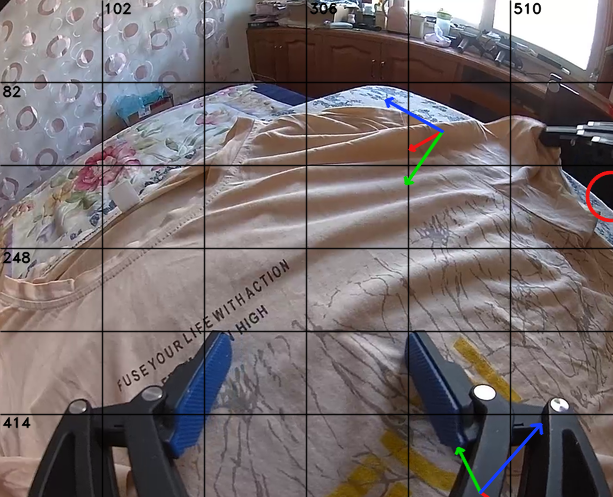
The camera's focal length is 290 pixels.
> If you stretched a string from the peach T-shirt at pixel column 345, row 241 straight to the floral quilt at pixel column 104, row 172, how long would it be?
92.7 cm
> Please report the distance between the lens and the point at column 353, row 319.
12.7 cm
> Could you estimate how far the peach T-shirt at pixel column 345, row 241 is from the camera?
15.6 cm
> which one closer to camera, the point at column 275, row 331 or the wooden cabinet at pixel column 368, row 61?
The point at column 275, row 331
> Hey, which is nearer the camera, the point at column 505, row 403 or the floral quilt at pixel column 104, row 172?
The point at column 505, row 403
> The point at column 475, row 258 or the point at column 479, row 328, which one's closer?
The point at column 479, row 328
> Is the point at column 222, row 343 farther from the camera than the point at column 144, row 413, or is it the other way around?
The point at column 222, row 343
